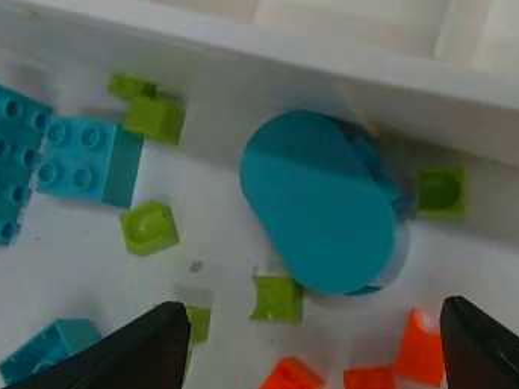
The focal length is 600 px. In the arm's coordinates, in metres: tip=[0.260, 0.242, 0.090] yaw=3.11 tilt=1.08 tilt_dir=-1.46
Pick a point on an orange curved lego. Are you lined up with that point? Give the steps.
Orange curved lego: at (419, 362)
Where the gripper would land if lowered straight down: (369, 322)
Error right in the image ≈ 0.018 m
Error up in the image ≈ -0.014 m
Image right, in the arm's axes = (cos(yaw), sin(yaw)) = (cos(3.11), sin(3.11)) = (-1.000, 0.032)
Image up, in the arm's axes = (-sin(yaw), cos(yaw)) = (-0.032, -1.000)
Move = error right * image right + error up * image up = 0.018 * (-1.000, 0.032) + (-0.014) * (-0.032, -1.000) = (-0.018, 0.015) m
Target = tip + move = (0.260, 0.242) + (-0.018, 0.015) = (0.242, 0.257) m
Distance to move = sqrt((-0.018)^2 + 0.015^2) = 0.023 m
Lined up (within 0.02 m)? 0.023 >= 0.02, so no
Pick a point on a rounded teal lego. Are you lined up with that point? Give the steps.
Rounded teal lego: at (323, 196)
Where the gripper would land if lowered straight down: (369, 322)
Error right in the image ≈ -0.007 m
Error up in the image ≈ 0.038 m
Image right, in the arm's axes = (cos(yaw), sin(yaw)) = (cos(3.11), sin(3.11)) = (-1.000, 0.032)
Image up, in the arm's axes = (-sin(yaw), cos(yaw)) = (-0.032, -1.000)
Move = error right * image right + error up * image up = -0.007 * (-1.000, 0.032) + 0.038 * (-0.032, -1.000) = (0.006, -0.038) m
Target = tip + move = (0.260, 0.242) + (0.006, -0.038) = (0.266, 0.204) m
Distance to move = sqrt(0.006^2 + (-0.038)^2) = 0.038 m
Lined up (within 0.02 m)? 0.038 >= 0.02, so no
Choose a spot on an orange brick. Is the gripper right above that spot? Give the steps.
Orange brick: at (292, 388)
Where the gripper would land if lowered straight down: (369, 322)
Error right in the image ≈ -0.024 m
Error up in the image ≈ -0.023 m
Image right, in the arm's axes = (cos(yaw), sin(yaw)) = (cos(3.11), sin(3.11)) = (-1.000, 0.032)
Image up, in the arm's axes = (-sin(yaw), cos(yaw)) = (-0.032, -1.000)
Move = error right * image right + error up * image up = -0.024 * (-1.000, 0.032) + (-0.023) * (-0.032, -1.000) = (0.025, 0.022) m
Target = tip + move = (0.260, 0.242) + (0.025, 0.022) = (0.285, 0.264) m
Distance to move = sqrt(0.025^2 + 0.022^2) = 0.033 m
Lined up (within 0.02 m)? 0.033 >= 0.02, so no
